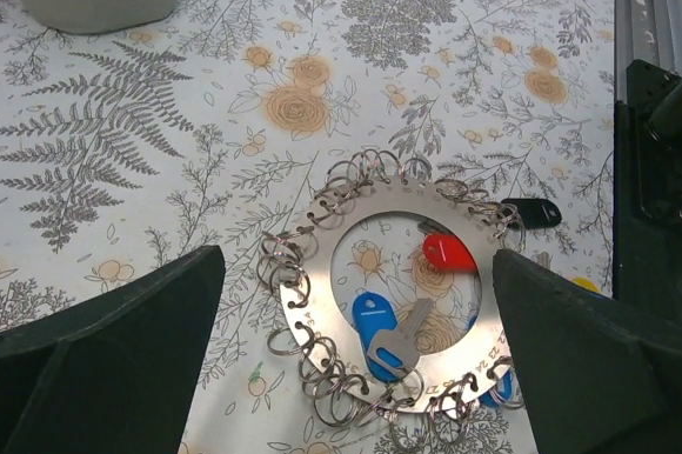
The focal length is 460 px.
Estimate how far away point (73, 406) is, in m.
0.073
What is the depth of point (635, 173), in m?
0.353
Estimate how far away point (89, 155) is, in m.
0.260
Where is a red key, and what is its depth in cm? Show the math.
Location: (445, 251)
Endpoints: (450, 235), (450, 271)
Span in pixels = 271 - 235 = 36 px
Real span ≈ 2.2 cm
Distance from the camera = focal length × real span / span in pixels = 460 × 2.2 / 36 = 28.1 cm
